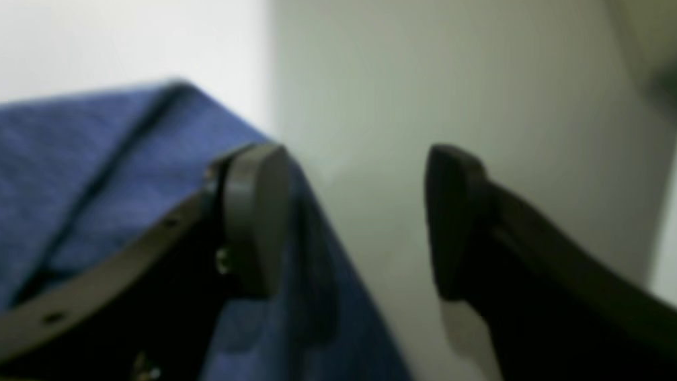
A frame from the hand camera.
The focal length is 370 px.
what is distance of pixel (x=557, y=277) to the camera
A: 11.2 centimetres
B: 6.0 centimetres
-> B: 6.0 centimetres
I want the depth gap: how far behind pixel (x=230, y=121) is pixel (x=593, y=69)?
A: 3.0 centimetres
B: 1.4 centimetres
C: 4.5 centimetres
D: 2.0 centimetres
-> A: 3.0 centimetres
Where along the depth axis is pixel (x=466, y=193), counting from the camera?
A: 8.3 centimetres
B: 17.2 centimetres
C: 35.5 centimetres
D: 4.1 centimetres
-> A: 8.3 centimetres
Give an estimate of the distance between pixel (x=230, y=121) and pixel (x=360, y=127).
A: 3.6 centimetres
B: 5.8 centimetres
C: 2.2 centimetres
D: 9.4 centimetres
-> B: 5.8 centimetres
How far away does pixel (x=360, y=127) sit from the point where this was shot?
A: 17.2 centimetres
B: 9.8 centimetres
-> A: 17.2 centimetres
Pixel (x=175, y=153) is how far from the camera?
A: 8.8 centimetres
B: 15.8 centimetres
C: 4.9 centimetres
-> B: 15.8 centimetres
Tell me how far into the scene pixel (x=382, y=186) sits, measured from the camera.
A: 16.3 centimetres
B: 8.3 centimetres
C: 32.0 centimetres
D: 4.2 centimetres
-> A: 16.3 centimetres
